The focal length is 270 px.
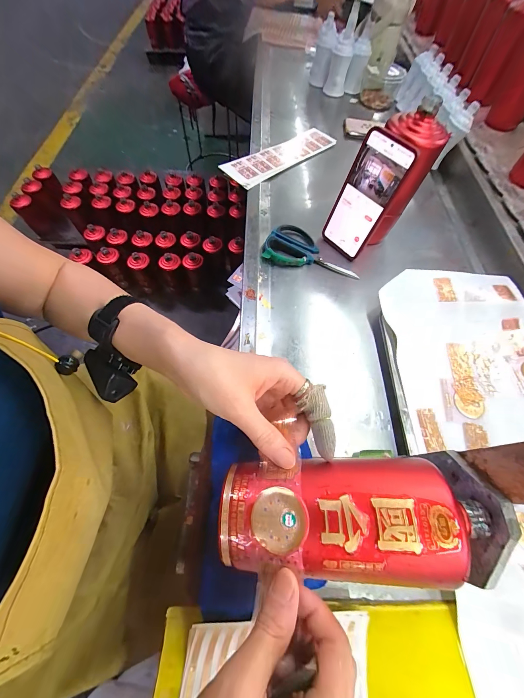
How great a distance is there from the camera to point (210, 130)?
1698 millimetres

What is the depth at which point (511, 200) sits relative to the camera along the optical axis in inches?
21.89

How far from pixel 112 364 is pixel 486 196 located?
75.4cm

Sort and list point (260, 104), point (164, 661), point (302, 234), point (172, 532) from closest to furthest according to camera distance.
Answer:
point (164, 661) → point (172, 532) → point (302, 234) → point (260, 104)

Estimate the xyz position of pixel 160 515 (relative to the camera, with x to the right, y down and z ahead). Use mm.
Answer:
(-131, 216, 352)

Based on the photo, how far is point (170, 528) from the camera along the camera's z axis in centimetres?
34.5

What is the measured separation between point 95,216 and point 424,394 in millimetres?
1491

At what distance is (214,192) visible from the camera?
121.8 cm

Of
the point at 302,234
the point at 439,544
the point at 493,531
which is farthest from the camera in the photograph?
the point at 302,234

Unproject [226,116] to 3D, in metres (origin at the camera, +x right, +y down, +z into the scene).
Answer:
(-0.203, -1.341, 1.566)

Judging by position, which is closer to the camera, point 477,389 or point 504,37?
point 477,389

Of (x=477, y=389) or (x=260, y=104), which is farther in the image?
(x=260, y=104)

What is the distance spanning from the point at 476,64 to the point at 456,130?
1.150 ft

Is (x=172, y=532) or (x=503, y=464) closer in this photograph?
(x=503, y=464)

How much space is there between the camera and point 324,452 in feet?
0.725

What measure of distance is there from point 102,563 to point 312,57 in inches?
52.87

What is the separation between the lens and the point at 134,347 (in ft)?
0.858

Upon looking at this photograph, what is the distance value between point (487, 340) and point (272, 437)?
1.292 feet

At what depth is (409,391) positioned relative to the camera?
35.8 cm

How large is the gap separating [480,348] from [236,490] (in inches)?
16.19

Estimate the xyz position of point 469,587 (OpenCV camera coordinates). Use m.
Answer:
(0.214, 0.246, 0.280)

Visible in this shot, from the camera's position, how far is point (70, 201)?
114.2 centimetres

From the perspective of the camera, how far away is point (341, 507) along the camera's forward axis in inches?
7.40
